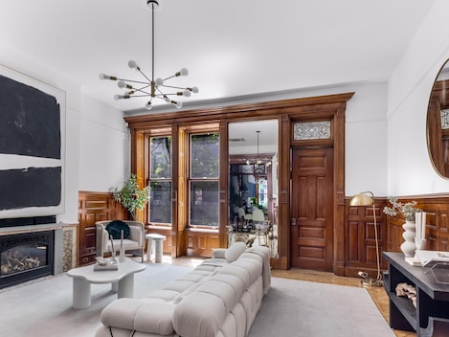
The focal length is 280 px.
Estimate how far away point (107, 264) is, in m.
3.37
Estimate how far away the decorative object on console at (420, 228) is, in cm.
262.3
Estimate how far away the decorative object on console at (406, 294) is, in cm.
260.3
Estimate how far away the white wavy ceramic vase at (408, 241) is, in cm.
282.8
